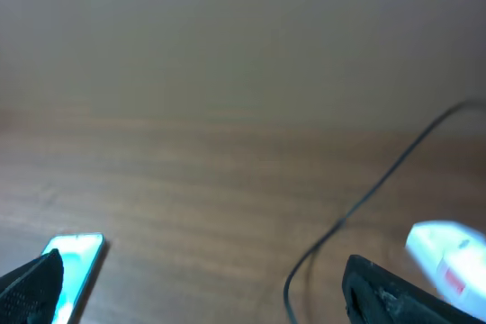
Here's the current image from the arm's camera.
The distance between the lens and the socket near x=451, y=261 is 0.23 m.
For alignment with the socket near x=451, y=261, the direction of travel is right.
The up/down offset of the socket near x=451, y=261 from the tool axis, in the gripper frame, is 0.10 m down.
